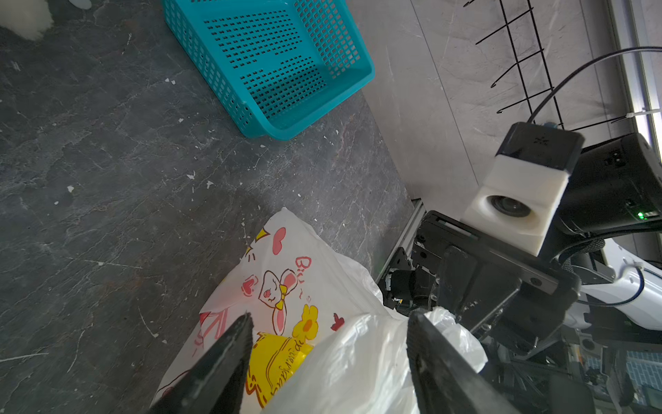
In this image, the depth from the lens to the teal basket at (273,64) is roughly 454 millimeters.
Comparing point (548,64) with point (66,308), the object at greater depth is point (548,64).
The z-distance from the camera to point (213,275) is 316 millimeters.
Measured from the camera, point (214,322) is 250 millimeters away.
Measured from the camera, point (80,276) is 232 millimeters away.
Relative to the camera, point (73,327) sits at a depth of 224 millimeters.
